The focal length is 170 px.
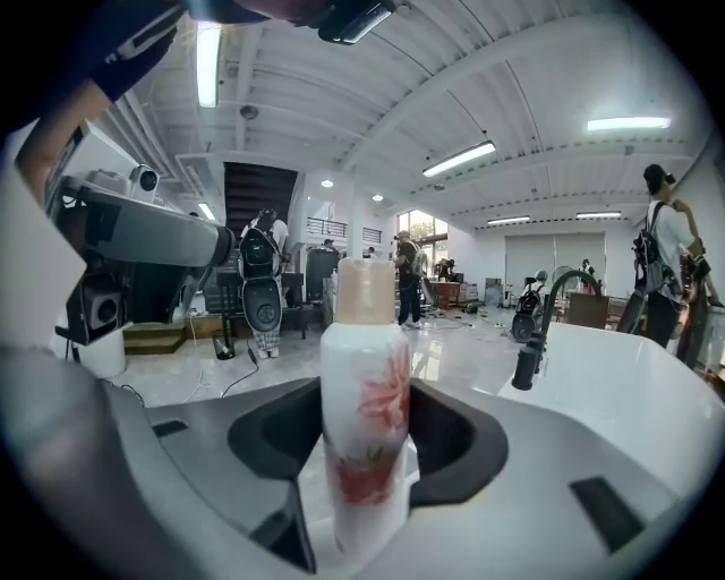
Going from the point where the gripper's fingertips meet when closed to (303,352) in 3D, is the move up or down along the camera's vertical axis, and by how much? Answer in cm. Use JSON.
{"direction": "down", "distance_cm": 63.0}

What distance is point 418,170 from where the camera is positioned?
2830 millimetres

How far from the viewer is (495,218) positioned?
3976 millimetres

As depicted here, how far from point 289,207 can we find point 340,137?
1.845 metres

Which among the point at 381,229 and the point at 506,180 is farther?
the point at 381,229

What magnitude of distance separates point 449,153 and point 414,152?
0.596 meters

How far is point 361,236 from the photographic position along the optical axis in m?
3.103

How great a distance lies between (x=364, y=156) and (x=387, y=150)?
445mm

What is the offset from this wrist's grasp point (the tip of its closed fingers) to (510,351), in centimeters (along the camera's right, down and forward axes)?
(178.0, 68.4, 155.9)

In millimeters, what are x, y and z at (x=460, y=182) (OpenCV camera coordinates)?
(1874, -2155, 2797)

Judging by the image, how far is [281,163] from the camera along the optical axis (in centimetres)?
222.4

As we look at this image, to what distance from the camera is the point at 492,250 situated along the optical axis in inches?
186.36

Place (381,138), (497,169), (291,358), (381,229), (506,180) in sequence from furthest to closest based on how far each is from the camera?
1. (381,229)
2. (506,180)
3. (497,169)
4. (381,138)
5. (291,358)

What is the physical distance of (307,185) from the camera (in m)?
2.708

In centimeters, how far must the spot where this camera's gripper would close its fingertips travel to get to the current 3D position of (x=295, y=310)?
261.8

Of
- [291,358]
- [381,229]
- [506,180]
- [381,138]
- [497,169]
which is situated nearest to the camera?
[291,358]

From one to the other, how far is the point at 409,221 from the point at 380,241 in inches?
47.78

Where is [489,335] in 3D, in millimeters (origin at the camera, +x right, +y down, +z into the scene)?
(1942, 692, 2292)

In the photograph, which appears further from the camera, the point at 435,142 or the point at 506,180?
the point at 506,180

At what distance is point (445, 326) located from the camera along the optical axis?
2854mm

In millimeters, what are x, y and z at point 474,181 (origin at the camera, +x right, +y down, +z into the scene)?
(2093, -2127, 2645)

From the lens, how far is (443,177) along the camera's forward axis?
295.6 centimetres

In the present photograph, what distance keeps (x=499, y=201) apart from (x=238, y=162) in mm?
5679

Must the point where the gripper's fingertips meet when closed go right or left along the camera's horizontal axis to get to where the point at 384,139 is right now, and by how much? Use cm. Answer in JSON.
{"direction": "right", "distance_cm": 29.5}

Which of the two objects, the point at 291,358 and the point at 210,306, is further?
the point at 210,306

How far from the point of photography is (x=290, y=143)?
2.050 meters

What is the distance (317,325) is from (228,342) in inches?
58.68
